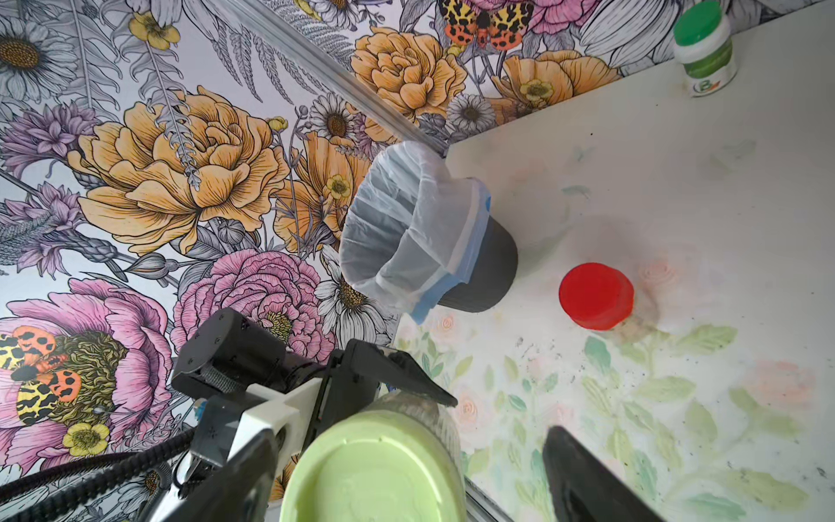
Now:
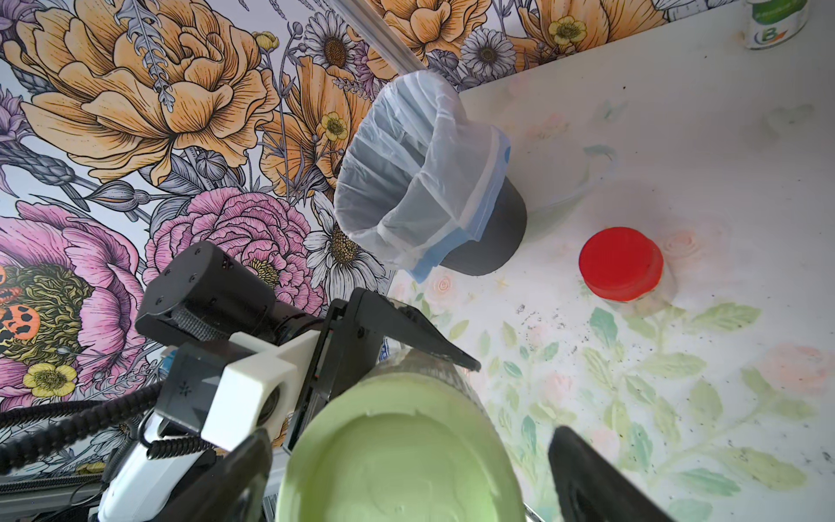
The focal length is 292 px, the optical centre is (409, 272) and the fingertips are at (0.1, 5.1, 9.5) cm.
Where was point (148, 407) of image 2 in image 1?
[172, 455]
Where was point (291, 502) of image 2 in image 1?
[291, 513]
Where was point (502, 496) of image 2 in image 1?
[443, 501]
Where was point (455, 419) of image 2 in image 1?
[410, 444]
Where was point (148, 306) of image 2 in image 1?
[182, 366]
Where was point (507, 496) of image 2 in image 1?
[446, 501]
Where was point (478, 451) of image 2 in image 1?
[426, 467]
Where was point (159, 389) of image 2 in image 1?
[190, 436]
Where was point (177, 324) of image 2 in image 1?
[205, 379]
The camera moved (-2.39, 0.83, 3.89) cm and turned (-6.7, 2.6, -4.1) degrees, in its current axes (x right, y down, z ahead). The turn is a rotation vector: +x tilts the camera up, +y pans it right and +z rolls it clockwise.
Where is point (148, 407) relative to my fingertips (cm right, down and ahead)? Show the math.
In image 1: (172, 455)
Lens distortion: small
With the camera's turn undone = (172, 455) rotated by (6.7, -2.6, 4.1) degrees = (153, 399)
Disparity in y = 399 − 407 = -8 px, too small to triangulate
Estimated depth ≈ 13.4 cm
Right of the camera ≈ -12.0 cm
Down from the camera ≈ 5.7 cm
From the fingertips = (right, down, depth) − fingertips = (-12.0, 5.7, 13.4) − (0.1, 5.1, 9.5) = (-12.1, 0.6, 3.9) cm
Is that point where the fingertips would close? no
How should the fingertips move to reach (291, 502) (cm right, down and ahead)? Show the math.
In image 1: (291, 513)
Lens distortion: small, but non-square pixels can throw off triangulation
Estimated depth ≈ 9.4 cm
Right of the camera ≈ -3.8 cm
Down from the camera ≈ 6.9 cm
From the fingertips = (right, down, depth) − fingertips = (-3.8, 6.9, 9.4) − (0.1, 5.1, 9.5) = (-3.9, 1.8, -0.1) cm
Is that point where the fingertips would close? maybe
